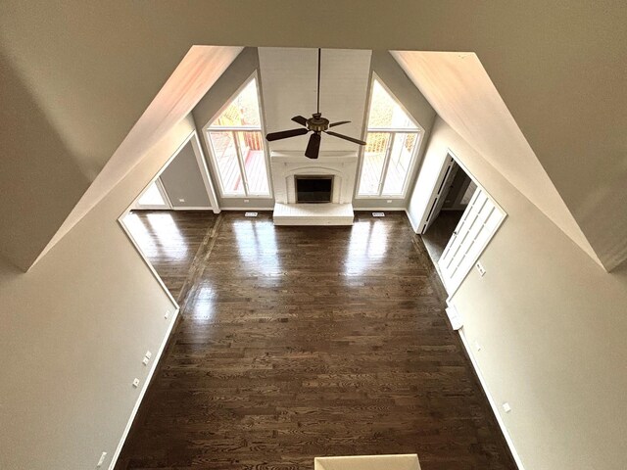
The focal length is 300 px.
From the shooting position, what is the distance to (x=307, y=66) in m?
4.79

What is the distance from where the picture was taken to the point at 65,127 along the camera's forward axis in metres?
1.67

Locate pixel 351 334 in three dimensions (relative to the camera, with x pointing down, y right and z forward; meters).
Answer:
(1.54, 0.58, 4.57)

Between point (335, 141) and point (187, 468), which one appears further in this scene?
point (335, 141)

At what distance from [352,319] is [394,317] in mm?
695

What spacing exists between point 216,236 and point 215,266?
0.88 meters

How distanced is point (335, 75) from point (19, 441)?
5594mm

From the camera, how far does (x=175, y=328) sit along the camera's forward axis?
464cm

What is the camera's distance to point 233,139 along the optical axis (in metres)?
5.84

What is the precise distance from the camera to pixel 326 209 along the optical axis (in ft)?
21.6

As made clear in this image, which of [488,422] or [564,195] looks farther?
[488,422]

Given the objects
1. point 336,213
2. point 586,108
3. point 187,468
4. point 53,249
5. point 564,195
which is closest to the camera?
point 586,108

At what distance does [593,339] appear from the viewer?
8.08ft

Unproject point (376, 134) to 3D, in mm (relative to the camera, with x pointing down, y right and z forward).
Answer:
(-2007, 1263, 5914)

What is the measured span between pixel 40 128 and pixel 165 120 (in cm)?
126

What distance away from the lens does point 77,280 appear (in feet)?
9.19

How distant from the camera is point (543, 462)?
10.0ft

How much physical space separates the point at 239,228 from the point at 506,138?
5.23 meters

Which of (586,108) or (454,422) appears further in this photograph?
(454,422)

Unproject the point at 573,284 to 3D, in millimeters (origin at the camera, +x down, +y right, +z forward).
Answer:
(442, 2322, 2641)

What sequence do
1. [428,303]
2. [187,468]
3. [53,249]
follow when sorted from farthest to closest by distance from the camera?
[428,303]
[187,468]
[53,249]

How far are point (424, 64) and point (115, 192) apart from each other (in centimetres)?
359

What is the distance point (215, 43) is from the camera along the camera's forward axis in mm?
1676
